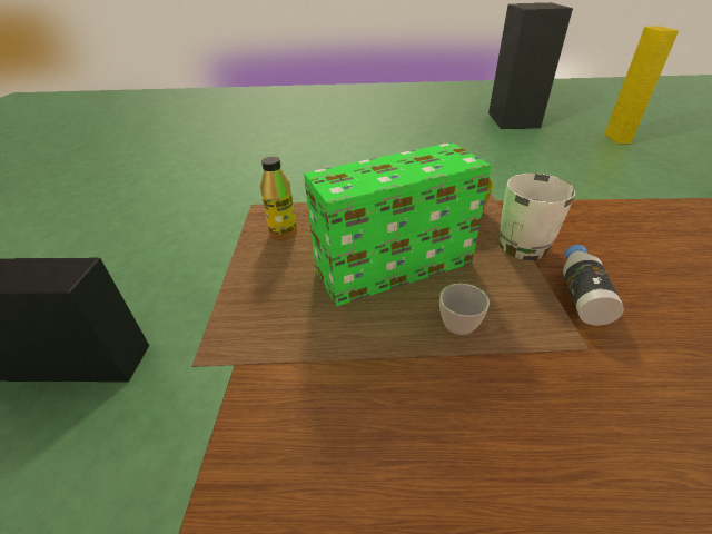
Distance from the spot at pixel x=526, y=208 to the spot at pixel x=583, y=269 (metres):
0.12 meters
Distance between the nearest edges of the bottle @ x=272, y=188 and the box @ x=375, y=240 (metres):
0.11 meters
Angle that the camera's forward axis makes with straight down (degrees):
51 degrees
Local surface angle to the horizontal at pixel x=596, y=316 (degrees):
90 degrees
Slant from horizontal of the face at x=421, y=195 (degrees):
90 degrees
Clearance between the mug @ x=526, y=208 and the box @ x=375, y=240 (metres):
0.06 meters
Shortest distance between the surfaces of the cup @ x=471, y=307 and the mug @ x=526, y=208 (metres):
0.15 meters
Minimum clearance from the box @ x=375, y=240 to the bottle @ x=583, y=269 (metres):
0.13 meters
